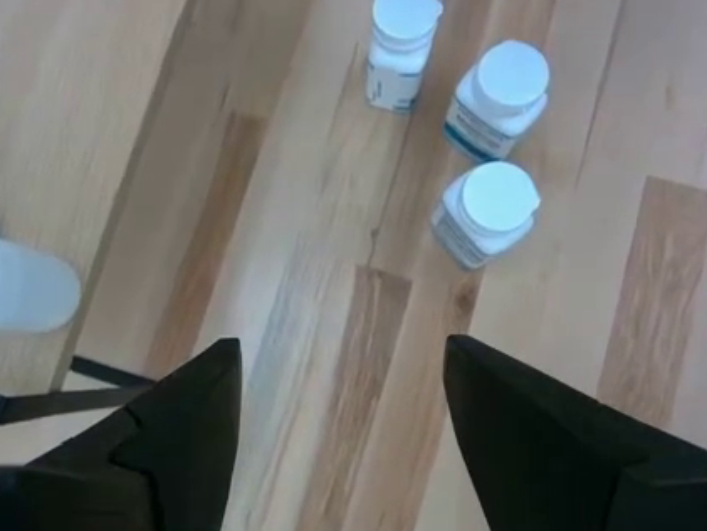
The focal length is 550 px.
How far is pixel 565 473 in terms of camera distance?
0.070 m

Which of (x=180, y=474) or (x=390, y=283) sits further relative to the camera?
(x=390, y=283)

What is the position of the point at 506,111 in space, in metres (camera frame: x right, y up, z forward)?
(0.086, 0.088, 0.321)

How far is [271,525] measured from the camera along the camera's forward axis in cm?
34.6

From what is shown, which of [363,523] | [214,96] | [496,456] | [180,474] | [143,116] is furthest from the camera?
[214,96]

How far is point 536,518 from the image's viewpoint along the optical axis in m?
0.077

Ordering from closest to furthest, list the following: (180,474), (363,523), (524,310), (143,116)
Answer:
(180,474)
(143,116)
(363,523)
(524,310)

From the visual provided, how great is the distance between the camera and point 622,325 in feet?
1.228

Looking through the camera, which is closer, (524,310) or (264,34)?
(524,310)

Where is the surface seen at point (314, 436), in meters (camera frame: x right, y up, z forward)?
(-0.026, -0.113, 0.358)

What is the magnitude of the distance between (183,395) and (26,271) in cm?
15.4

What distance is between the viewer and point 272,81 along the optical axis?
40.3cm

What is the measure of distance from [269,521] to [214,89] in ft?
1.010

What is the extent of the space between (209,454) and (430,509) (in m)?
0.309

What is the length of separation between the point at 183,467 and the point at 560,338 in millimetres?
344

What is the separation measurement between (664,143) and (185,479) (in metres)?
0.420

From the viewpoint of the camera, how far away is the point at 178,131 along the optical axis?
395 millimetres

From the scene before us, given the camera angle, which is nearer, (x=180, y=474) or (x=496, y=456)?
(x=180, y=474)

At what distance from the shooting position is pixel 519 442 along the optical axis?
8.0 centimetres

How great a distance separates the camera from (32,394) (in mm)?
215

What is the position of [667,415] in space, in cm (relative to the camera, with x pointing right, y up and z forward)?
(19.7, -9.5, 36.4)

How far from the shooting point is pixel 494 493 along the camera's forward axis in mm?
88

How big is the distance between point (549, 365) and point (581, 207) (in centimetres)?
11.0
